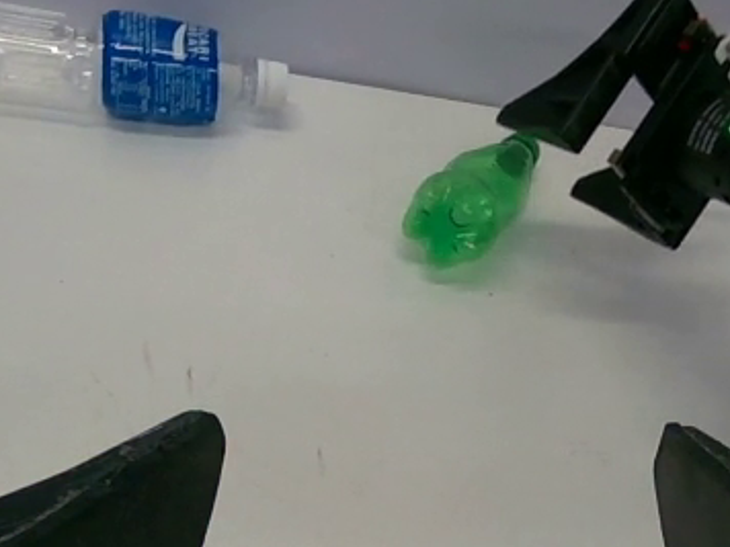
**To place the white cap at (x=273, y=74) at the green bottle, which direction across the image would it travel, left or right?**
Right

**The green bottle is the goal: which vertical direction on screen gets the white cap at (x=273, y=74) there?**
Down

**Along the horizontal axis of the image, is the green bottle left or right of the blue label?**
Right

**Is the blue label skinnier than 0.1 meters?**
Yep

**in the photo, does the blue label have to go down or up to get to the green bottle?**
Down

